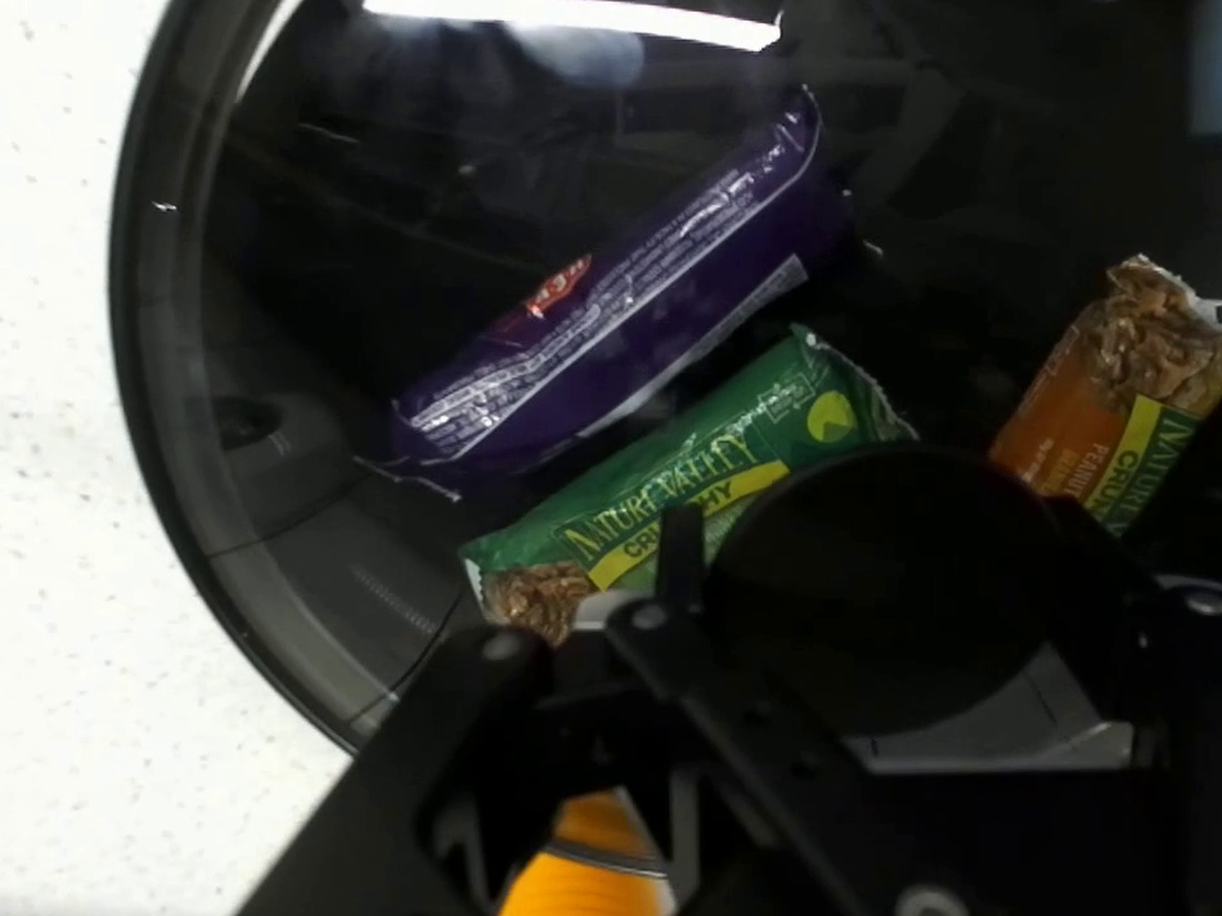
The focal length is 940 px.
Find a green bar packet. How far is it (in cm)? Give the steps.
Position in the image: (637, 475)
Endpoints: (525, 566), (866, 374)
Apparent size = sqrt((866 - 525)^2 + (566 - 374)^2) = 391 px
Real size: about 10.9 cm
Depth = focal length * real size / apparent size = 940 * 10.9 / 391 = 26.2 cm
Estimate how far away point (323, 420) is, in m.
0.262
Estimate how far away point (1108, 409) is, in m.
0.247
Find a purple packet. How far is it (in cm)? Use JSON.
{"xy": [637, 288], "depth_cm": 22.2}
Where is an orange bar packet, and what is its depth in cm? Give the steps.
Position in the image: (1100, 413)
Endpoints: (1064, 334), (1195, 427)
Apparent size = sqrt((1195 - 1064)^2 + (427 - 334)^2) = 161 px
Real size: about 4.1 cm
Depth = focal length * real size / apparent size = 940 * 4.1 / 161 = 23.9 cm
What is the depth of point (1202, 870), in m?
0.072
